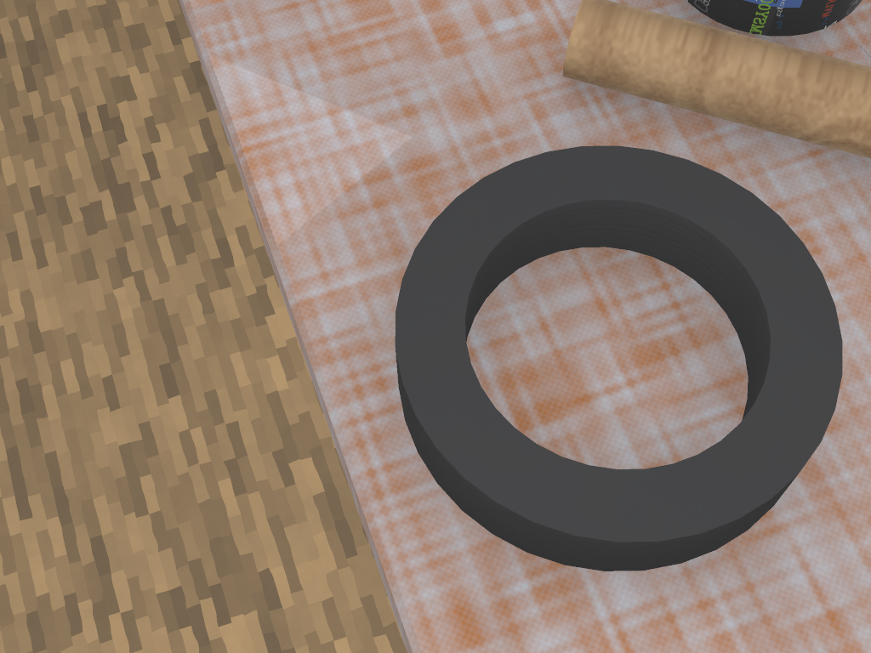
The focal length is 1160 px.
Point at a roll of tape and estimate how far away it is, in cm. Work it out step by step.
Location: (673, 232)
Opposite edges: (396, 358), (841, 358)
Span in pixels = 841 - 396 = 445 px
Real span ≈ 10.9 cm
Distance from the camera = focal length · real span / span in pixels = 1160 · 10.9 / 445 = 28.4 cm
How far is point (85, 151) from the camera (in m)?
1.19
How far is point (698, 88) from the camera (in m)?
0.33
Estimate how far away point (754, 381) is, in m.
0.30
